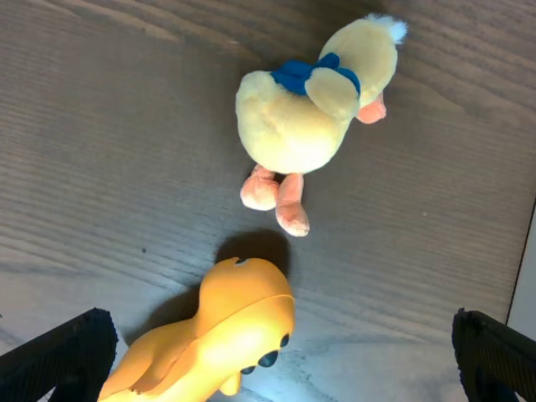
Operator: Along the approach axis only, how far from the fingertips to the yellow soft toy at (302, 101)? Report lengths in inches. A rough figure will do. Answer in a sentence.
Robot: In the gripper's forward direction, the gap from the tips to the yellow soft toy at (302, 101) measures 5 inches.
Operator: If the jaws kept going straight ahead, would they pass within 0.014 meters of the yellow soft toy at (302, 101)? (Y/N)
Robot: N.
